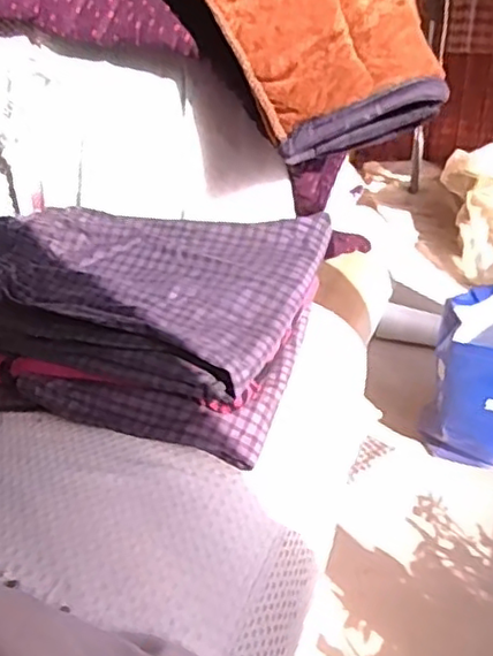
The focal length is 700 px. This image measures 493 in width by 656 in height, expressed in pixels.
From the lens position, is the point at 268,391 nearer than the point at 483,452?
Yes

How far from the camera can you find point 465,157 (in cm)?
204.0

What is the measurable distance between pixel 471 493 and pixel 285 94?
3.060 ft

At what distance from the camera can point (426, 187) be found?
2.484 metres

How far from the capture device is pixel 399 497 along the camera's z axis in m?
1.283

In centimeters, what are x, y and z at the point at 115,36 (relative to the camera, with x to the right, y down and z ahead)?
(-13.1, -28.7, 70.4)

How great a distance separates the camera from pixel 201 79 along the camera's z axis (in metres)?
0.699

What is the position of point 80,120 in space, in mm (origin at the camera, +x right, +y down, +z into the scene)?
(-184, -226, 772)

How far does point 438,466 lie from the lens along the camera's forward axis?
4.441ft

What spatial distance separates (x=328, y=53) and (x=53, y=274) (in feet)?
1.018

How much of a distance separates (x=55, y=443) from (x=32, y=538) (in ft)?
0.339

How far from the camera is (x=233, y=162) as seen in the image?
29.47 inches

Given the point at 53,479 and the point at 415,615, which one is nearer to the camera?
the point at 53,479

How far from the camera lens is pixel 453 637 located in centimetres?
106.8

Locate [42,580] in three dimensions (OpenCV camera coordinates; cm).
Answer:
(-14.1, 17.5, 46.6)

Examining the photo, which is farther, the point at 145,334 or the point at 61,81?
the point at 61,81

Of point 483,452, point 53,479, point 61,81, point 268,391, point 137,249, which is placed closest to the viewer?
point 53,479

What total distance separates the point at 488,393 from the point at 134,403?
0.816m

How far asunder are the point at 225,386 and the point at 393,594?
729mm

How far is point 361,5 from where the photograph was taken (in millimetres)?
606

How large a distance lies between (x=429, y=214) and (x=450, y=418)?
113.1 centimetres

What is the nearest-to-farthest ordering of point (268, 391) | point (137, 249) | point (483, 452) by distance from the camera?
point (268, 391), point (137, 249), point (483, 452)

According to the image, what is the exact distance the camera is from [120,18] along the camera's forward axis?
693mm
